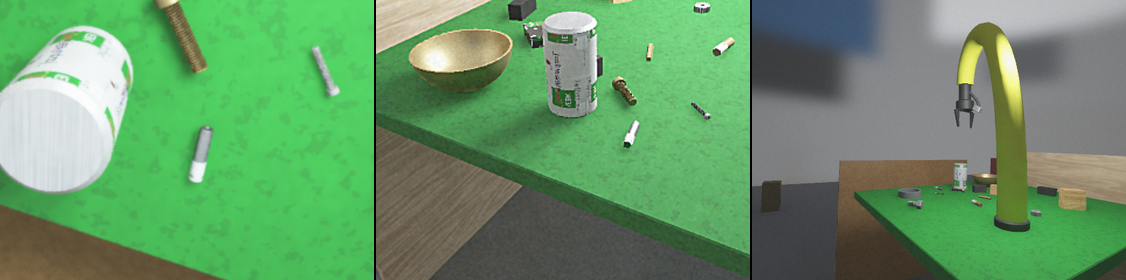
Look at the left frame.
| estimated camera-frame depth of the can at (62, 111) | 25.0cm. |
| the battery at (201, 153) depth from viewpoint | 38.5cm. |
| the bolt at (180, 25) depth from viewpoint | 34.0cm. |
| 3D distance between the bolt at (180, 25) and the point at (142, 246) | 19.5cm. |
